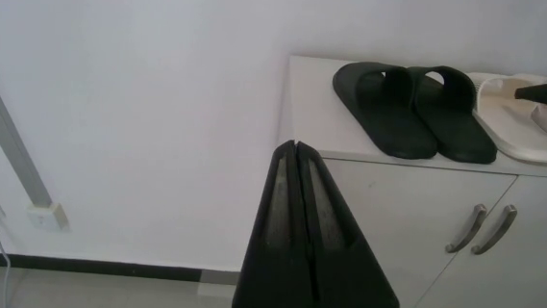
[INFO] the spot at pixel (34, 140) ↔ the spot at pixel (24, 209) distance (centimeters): 21.5
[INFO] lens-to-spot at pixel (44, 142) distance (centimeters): 58.9
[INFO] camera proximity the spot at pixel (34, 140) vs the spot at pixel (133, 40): spot at pixel (133, 40)
